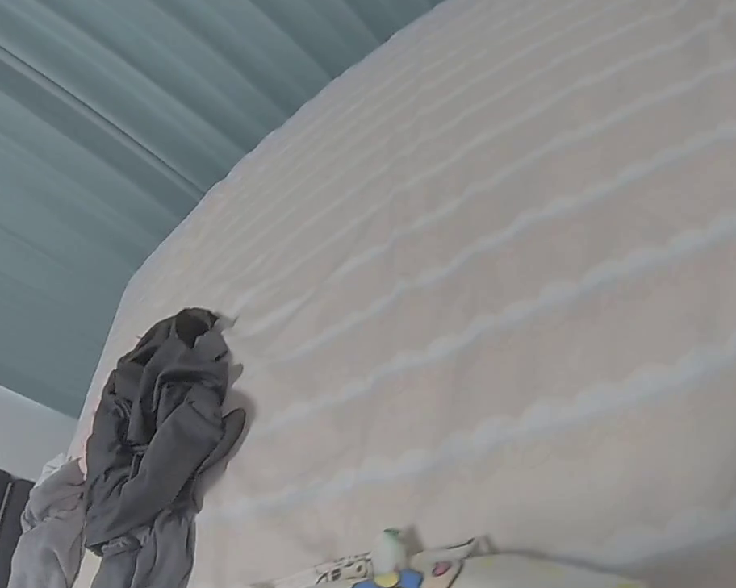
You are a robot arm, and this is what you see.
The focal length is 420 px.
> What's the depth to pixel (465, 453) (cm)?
23.0 cm.
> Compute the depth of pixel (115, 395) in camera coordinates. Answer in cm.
44.0 cm.
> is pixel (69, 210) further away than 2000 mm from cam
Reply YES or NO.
NO.
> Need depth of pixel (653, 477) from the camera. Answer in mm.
162 mm.
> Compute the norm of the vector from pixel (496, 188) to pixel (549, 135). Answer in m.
0.073 m.
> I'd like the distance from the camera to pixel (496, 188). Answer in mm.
369 mm.
